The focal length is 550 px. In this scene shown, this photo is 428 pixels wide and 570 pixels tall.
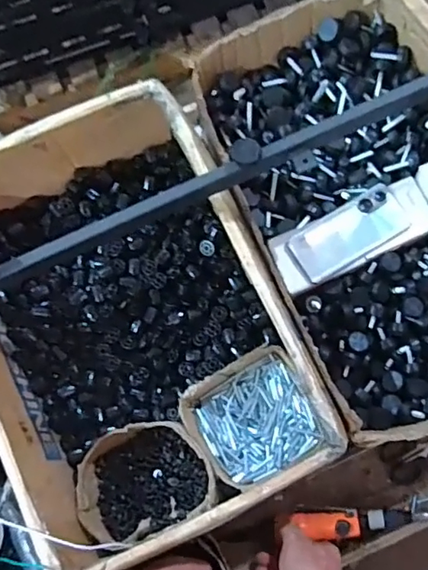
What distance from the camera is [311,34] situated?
2.719ft

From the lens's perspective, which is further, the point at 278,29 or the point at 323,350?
the point at 278,29

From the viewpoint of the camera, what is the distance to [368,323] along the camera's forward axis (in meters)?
0.719

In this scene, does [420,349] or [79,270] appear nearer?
[420,349]

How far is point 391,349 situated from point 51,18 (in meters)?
1.375

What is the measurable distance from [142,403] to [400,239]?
41.4cm

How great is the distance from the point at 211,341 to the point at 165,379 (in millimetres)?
82

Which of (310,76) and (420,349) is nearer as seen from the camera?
(420,349)

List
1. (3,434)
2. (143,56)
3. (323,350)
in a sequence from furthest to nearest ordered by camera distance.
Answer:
(143,56) → (323,350) → (3,434)

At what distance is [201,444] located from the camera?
69.4 cm

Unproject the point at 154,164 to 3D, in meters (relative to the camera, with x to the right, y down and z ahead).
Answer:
(-0.085, -0.175, 0.853)

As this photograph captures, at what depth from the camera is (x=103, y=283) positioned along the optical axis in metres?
0.774

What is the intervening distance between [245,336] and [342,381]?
0.141m

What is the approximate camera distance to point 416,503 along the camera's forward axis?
0.731 meters

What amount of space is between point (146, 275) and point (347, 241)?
0.281 meters

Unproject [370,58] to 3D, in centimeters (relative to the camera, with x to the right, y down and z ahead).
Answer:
(22.9, -32.6, 80.8)

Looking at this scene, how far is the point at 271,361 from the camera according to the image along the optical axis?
0.736 meters

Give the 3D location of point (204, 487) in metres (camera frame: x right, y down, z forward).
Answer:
(-0.012, 0.255, 0.676)

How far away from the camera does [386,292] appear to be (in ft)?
2.392

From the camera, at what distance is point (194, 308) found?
756 millimetres

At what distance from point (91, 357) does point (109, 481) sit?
16.8 cm

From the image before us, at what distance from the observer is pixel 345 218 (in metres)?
0.759

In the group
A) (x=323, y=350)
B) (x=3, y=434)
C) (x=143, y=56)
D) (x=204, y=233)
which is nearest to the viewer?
(x=3, y=434)
